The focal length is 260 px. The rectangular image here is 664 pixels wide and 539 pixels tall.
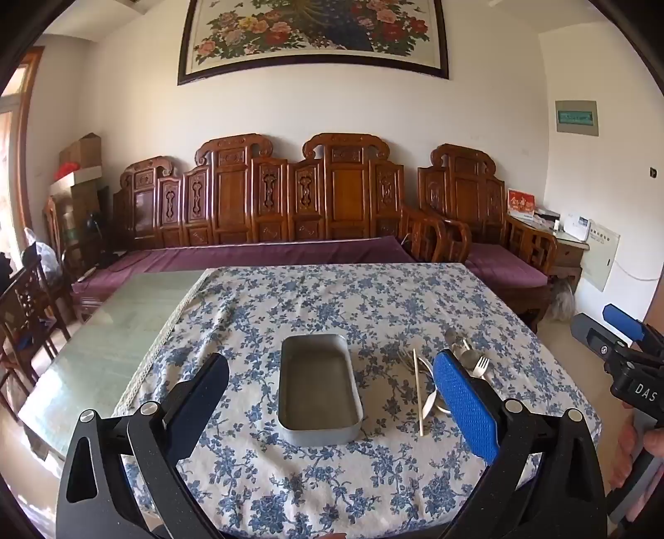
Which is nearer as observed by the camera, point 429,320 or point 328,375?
point 328,375

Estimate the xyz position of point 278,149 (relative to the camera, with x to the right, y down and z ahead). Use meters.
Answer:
(-0.325, -0.816, 1.389)

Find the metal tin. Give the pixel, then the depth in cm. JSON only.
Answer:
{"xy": [318, 388], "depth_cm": 43.2}

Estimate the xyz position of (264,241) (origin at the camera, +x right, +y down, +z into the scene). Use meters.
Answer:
(-0.406, -0.246, 1.495)

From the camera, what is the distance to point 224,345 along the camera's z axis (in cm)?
52.4

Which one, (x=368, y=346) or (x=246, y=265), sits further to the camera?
(x=246, y=265)

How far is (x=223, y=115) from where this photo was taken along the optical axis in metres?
1.260

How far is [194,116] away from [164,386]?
164.8cm

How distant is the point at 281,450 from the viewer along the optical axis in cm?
31.6

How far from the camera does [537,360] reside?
44.5cm

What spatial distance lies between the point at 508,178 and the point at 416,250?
1.098 meters

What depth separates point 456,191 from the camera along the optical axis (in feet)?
4.772

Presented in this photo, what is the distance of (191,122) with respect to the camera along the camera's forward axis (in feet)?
4.103

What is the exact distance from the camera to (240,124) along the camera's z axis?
1.299 metres

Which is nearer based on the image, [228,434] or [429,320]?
[228,434]

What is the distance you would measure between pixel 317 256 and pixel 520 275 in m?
1.065

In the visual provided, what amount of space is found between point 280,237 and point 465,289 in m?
1.087

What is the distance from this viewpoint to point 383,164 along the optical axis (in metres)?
1.405
